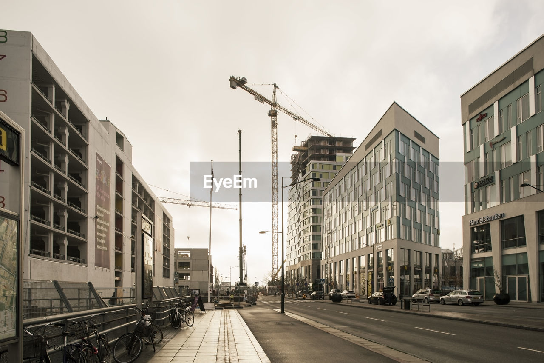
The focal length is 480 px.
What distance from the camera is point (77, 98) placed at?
45.5 metres

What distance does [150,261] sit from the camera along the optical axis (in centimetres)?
1761

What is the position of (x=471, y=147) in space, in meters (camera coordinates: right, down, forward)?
(23.47, -4.05, 56.47)

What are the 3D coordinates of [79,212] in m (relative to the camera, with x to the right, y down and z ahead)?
(-18.33, 2.99, 45.66)

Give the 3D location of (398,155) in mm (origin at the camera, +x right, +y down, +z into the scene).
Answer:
(18709, -3886, 70812)

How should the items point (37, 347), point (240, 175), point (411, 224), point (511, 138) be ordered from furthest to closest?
1. point (411, 224)
2. point (240, 175)
3. point (511, 138)
4. point (37, 347)

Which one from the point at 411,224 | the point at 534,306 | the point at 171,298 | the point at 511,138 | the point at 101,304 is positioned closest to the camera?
the point at 101,304

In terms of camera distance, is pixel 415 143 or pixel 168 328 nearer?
pixel 168 328

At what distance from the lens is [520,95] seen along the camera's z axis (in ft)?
154

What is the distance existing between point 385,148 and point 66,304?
68.9 meters

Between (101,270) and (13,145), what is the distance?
49652mm

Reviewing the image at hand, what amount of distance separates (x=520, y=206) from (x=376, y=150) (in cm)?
3387

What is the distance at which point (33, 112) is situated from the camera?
39531 mm

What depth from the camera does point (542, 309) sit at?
1401 inches

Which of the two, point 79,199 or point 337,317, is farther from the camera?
point 79,199

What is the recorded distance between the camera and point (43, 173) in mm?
40219

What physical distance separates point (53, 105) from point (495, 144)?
142 ft

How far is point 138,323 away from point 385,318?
18.2 meters

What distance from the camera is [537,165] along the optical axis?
1735 inches

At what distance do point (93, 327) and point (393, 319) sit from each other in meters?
20.4

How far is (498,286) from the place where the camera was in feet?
159

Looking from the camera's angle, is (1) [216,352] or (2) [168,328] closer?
(1) [216,352]

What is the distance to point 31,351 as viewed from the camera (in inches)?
263
